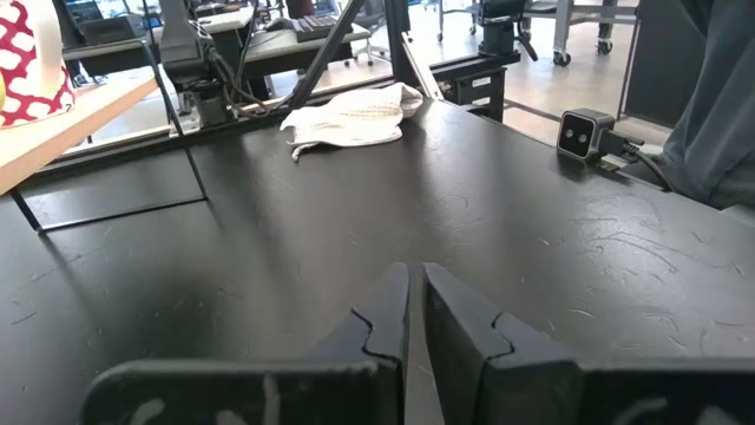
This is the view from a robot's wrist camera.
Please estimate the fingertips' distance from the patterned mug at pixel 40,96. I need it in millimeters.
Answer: 333
